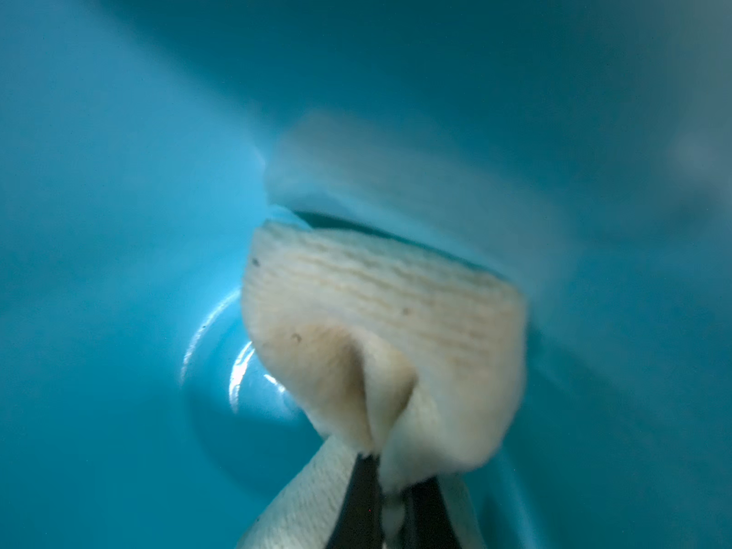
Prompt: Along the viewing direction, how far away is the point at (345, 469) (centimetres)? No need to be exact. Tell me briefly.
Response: The depth is 8 centimetres.

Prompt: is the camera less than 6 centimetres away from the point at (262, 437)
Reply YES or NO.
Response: NO

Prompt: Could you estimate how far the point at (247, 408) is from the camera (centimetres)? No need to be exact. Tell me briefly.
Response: Looks like 14 centimetres.

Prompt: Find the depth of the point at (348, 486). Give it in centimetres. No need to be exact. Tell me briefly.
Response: Roughly 7 centimetres.

